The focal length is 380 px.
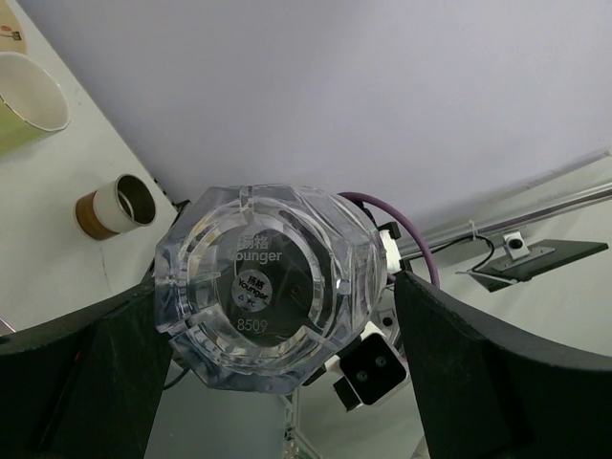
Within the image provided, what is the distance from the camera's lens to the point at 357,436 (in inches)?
50.45

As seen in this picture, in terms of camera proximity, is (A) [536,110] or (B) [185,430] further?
(A) [536,110]

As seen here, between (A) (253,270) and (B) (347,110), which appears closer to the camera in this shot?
(A) (253,270)

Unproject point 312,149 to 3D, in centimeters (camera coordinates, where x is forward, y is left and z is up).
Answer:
(73.0, -1.5, 16.0)

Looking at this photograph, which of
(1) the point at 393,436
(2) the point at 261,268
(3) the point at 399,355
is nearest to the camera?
(2) the point at 261,268

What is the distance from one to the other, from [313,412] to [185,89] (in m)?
1.021

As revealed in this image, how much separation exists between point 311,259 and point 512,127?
756 mm

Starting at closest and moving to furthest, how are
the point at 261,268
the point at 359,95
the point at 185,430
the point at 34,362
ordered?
the point at 34,362 < the point at 261,268 < the point at 185,430 < the point at 359,95

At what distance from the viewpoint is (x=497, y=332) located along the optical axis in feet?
0.276

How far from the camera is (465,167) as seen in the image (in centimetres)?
77.0

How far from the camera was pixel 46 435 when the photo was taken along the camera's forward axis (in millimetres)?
71

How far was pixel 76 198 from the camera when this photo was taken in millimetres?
528

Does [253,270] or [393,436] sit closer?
[253,270]

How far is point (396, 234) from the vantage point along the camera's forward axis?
57.6cm

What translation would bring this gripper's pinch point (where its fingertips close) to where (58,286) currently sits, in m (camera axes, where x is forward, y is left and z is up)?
(0.309, 0.298, -0.050)

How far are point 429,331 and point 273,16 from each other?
61.6 centimetres

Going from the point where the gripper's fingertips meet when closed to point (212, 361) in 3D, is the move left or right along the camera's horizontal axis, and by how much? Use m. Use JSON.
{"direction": "left", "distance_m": 0.021}

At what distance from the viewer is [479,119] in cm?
70.4

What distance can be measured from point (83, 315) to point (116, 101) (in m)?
0.697

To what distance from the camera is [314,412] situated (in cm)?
119.8

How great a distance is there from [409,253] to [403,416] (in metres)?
0.678

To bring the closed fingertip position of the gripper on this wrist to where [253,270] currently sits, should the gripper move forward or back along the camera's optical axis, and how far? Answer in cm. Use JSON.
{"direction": "back", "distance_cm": 4.2}

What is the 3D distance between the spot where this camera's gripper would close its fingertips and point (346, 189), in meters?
0.657

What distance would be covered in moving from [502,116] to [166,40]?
615 mm

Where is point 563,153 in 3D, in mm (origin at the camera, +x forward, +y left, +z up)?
(752, -526, 159)

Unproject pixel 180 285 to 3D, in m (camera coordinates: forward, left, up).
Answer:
(0.111, 0.037, -0.016)

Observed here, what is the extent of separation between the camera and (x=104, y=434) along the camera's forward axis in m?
0.090
